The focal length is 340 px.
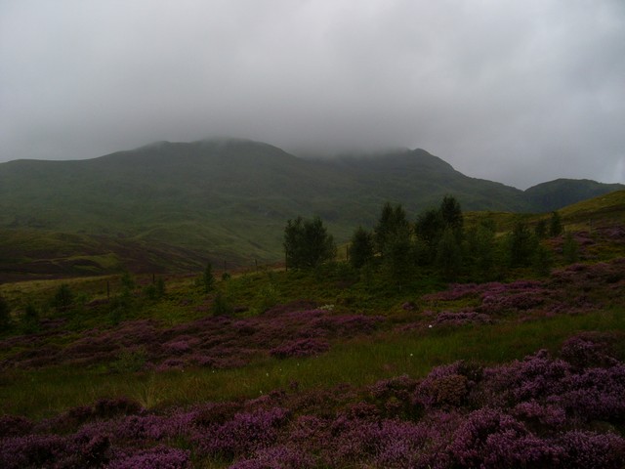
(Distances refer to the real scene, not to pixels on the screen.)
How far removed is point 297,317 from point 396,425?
2462 centimetres

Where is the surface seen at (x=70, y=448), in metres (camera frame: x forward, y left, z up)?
(6.76, 4.74, -4.20)

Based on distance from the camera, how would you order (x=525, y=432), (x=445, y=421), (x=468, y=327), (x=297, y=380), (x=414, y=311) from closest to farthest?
1. (x=525, y=432)
2. (x=445, y=421)
3. (x=297, y=380)
4. (x=468, y=327)
5. (x=414, y=311)

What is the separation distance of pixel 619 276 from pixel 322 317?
2148cm

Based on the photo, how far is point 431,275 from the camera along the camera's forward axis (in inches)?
1730

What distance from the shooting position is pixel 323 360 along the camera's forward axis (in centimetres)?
1389

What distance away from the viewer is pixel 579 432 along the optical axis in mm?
4559

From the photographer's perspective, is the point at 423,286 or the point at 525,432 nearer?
the point at 525,432

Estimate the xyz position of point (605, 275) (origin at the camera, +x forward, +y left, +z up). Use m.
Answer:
(25.86, -22.03, -3.04)

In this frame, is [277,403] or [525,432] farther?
[277,403]

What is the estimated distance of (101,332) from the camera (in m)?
37.9

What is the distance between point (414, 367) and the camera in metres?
10.4

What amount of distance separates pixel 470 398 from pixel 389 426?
204 cm

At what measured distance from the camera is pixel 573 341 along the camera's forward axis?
29.1 ft

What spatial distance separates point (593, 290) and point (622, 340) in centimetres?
1603

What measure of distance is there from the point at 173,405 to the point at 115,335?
1048 inches

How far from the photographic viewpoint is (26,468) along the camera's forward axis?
619cm

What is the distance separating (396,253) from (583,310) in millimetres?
23778

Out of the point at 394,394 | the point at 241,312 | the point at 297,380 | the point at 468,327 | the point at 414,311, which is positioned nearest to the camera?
the point at 394,394

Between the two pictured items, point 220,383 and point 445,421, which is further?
point 220,383

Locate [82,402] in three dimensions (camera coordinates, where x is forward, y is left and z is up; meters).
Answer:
(11.46, 7.65, -5.57)

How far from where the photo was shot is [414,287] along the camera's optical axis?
129 feet

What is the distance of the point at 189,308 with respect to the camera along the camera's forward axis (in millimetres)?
45281
